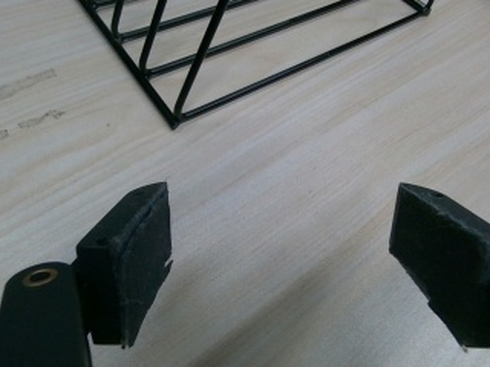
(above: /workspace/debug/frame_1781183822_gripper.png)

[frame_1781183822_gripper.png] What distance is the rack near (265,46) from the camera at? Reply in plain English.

It's roughly 0.190 m from the lens.

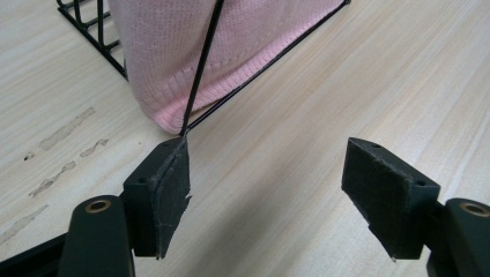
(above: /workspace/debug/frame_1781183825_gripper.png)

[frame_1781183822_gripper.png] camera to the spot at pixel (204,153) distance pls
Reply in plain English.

Around 0.149 m.

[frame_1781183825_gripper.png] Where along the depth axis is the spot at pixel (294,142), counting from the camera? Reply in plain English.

Estimated at 0.170 m.

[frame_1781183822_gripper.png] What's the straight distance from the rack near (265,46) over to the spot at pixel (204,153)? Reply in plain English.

About 0.082 m.

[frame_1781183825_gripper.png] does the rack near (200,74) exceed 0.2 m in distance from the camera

nope

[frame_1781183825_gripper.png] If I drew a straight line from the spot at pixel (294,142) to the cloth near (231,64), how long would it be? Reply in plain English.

My estimate is 0.067 m.

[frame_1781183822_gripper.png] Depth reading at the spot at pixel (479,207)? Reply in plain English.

Its depth is about 0.149 m.

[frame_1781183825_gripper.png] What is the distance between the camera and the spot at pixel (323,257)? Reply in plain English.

Maybe 0.142 m.

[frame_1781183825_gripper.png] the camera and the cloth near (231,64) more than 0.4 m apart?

nope

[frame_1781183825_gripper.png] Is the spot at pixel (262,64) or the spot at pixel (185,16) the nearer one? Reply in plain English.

That's the spot at pixel (185,16).

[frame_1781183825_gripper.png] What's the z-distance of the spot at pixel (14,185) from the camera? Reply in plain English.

0.151 m.

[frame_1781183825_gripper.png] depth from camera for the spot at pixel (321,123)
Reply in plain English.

I'd say 0.176 m.

